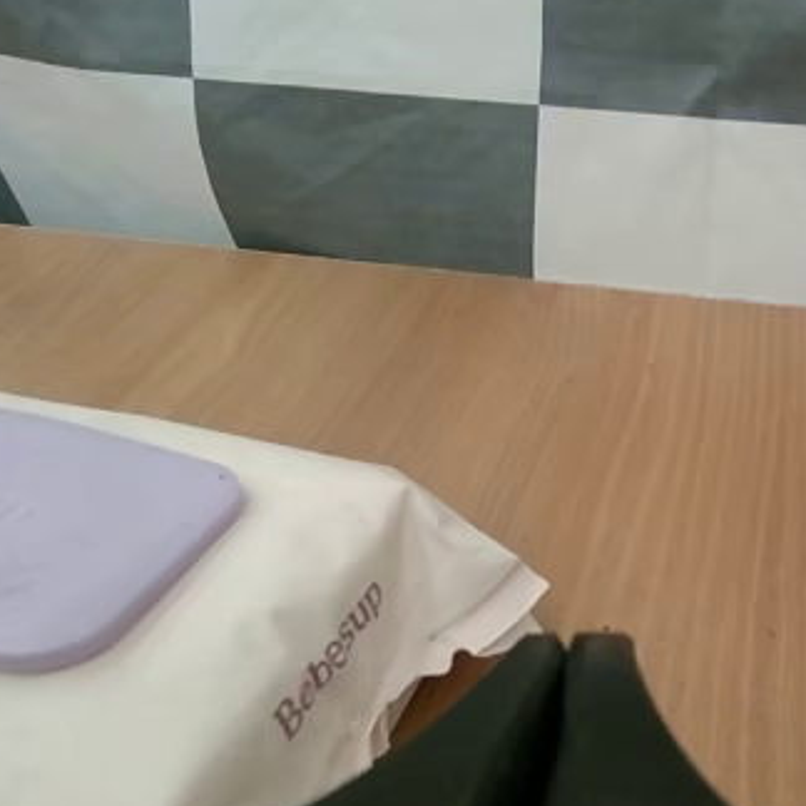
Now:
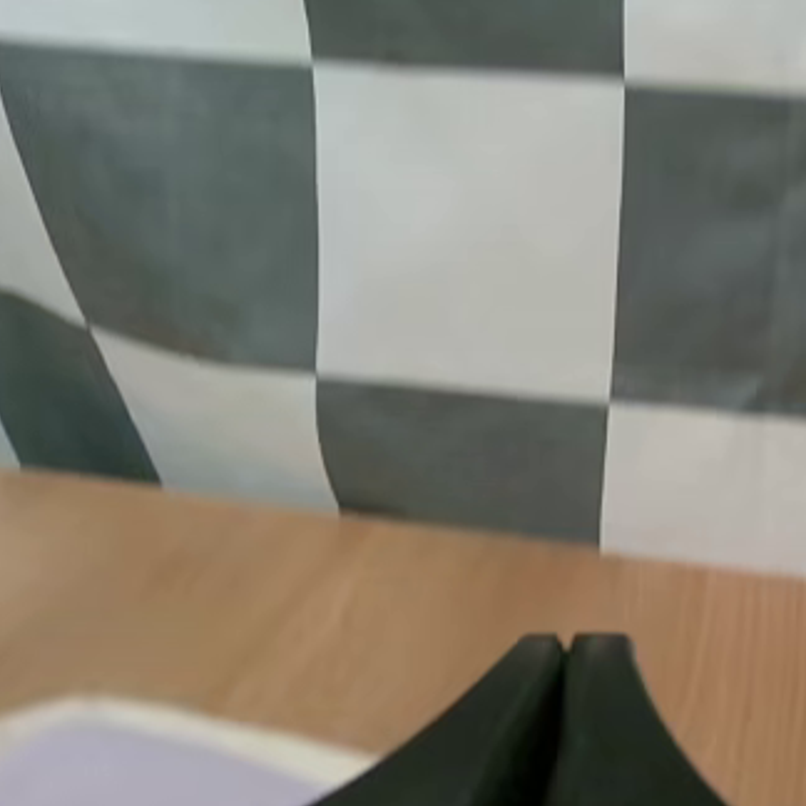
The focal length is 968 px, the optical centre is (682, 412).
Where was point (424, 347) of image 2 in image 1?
[318, 40]
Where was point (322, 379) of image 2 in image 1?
[200, 84]
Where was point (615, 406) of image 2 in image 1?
[546, 109]
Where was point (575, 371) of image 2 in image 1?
[498, 70]
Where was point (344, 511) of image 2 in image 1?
[241, 246]
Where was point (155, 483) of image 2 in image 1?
[21, 225]
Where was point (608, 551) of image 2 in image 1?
[541, 281]
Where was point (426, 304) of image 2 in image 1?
out of view
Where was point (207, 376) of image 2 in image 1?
[64, 86]
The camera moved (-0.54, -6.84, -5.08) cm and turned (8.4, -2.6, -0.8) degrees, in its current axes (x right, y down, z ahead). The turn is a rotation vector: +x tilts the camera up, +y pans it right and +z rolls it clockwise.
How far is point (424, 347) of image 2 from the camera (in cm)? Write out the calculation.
In image 1: (318, 40)
Lens distortion: small
With the camera's turn undone = (318, 40) rotated by (-8.4, 2.6, 0.8) degrees = (386, 195)
Disparity in y = 195 - 347 = -152 px
Pixels from centre = 195 - 412 = -217 px
Depth = (focal length · move down - pixels from centre · move ahead) / disparity = (968 · (-6.84) - (-217) · (-5.08)) / (-152) = (-6621.12 - 1102.36) / (-152) = -7723.48 / (-152) = 50.8 cm
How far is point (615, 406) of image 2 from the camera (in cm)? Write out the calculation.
In image 1: (546, 109)
Lens distortion: small
With the camera's turn undone = (546, 109) rotated by (-8.4, 2.6, 0.8) degrees = (598, 259)
Disparity in y = 259 - 406 = -147 px
Pixels from centre = 259 - 412 = -153 px
Depth = (focal length · move down - pixels from centre · move ahead) / disparity = (968 · (-6.84) - (-153) · (-5.08)) / (-147) = (-6621.12 - 777.24) / (-147) = -7398.36 / (-147) = 50.3 cm
